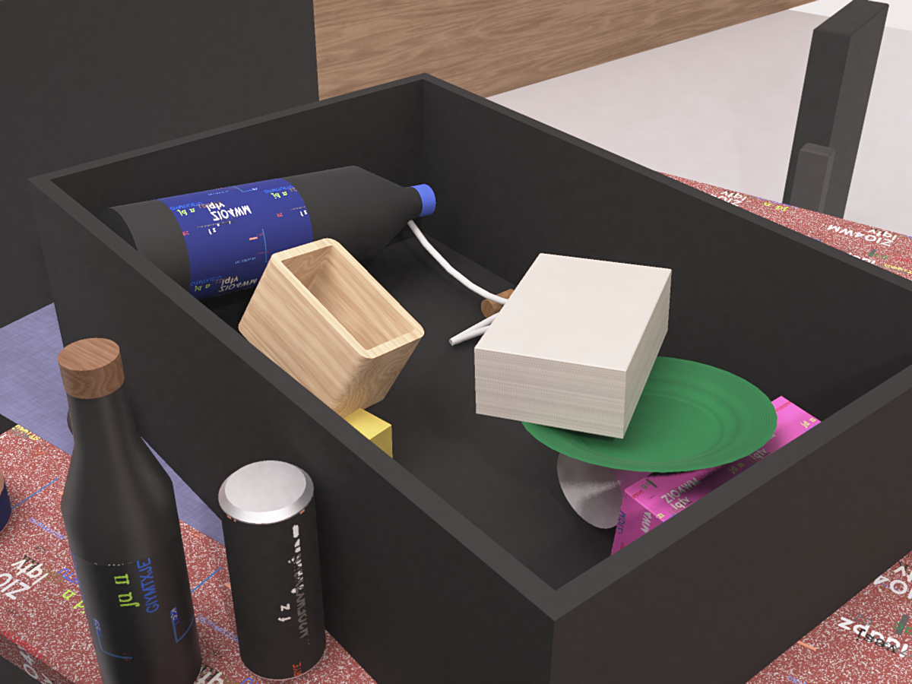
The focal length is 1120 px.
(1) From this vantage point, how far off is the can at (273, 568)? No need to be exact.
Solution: 63 cm
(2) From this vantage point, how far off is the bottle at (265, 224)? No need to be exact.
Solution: 93 cm
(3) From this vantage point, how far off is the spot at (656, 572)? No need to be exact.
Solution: 54 cm
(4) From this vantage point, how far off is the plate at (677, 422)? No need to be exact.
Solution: 72 cm
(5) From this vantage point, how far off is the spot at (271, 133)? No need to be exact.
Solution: 100 cm
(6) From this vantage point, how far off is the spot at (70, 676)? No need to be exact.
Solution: 68 cm
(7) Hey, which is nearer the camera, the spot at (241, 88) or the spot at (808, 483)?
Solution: The spot at (808, 483)
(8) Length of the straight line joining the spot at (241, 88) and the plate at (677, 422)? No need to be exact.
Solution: 92 cm
